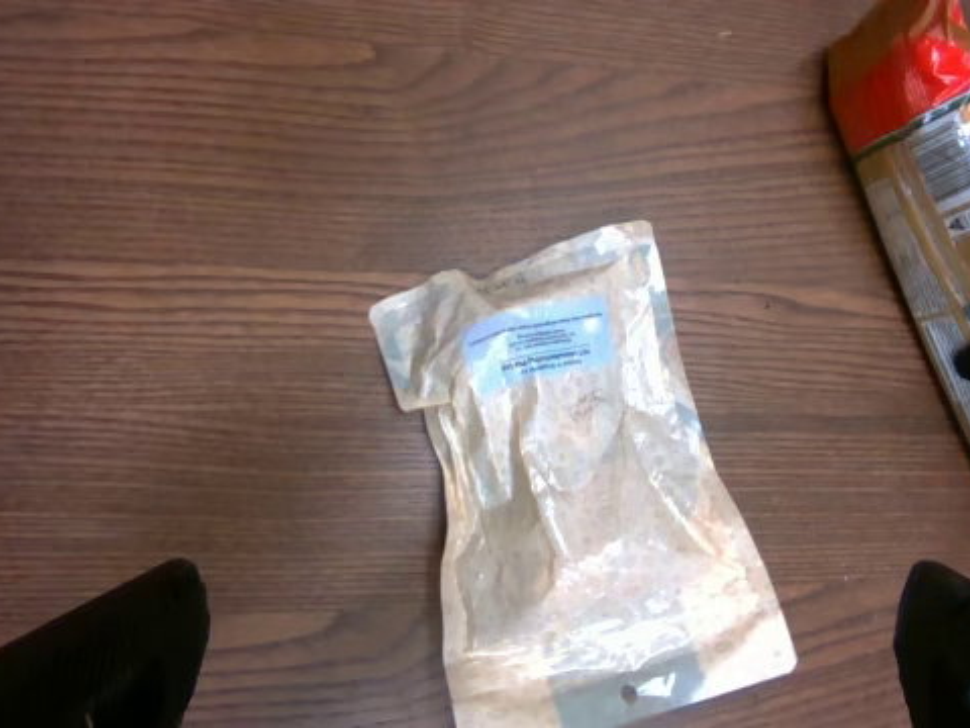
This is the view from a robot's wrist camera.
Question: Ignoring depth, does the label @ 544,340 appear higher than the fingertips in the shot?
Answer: Yes.

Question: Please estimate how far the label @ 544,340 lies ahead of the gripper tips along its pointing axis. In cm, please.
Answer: ~21.0 cm.

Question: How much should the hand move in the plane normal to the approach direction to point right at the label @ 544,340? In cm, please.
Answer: 0.2 cm right and 5.2 cm down.

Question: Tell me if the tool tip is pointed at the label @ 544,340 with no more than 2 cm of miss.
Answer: No.

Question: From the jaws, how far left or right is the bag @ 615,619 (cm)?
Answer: 3.4 cm right.

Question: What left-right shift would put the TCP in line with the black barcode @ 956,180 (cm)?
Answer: 21.0 cm right.

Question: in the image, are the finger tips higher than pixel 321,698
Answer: Yes.

